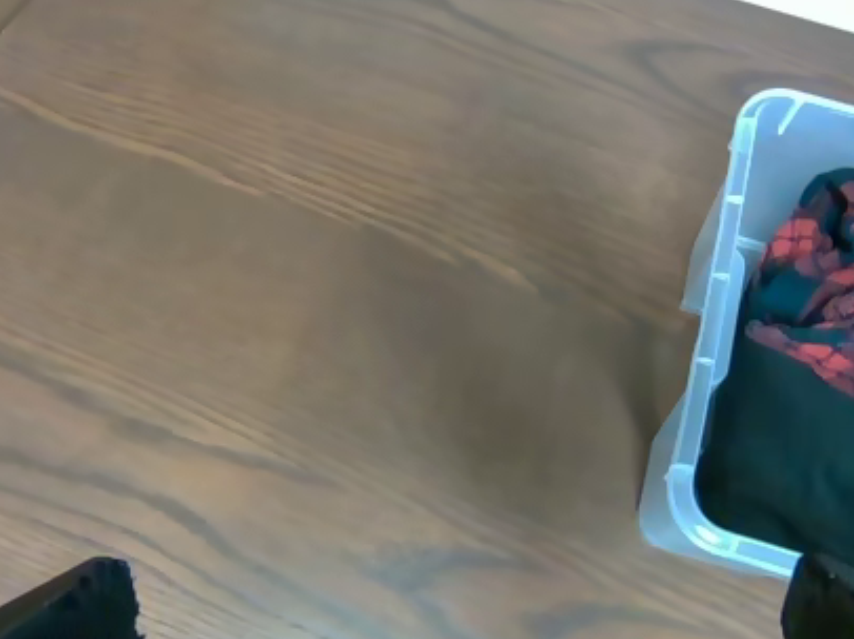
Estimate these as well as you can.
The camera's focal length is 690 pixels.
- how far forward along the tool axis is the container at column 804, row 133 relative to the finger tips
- Close to 36.3 centimeters.
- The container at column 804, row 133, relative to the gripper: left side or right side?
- Right.
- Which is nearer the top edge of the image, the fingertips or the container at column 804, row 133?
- The container at column 804, row 133 is closer to the top edge than the fingertips.
